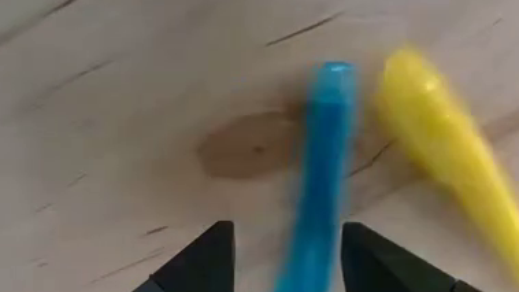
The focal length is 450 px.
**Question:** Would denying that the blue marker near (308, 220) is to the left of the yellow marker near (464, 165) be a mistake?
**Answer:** yes

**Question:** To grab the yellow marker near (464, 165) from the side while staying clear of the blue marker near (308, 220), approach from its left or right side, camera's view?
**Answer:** right

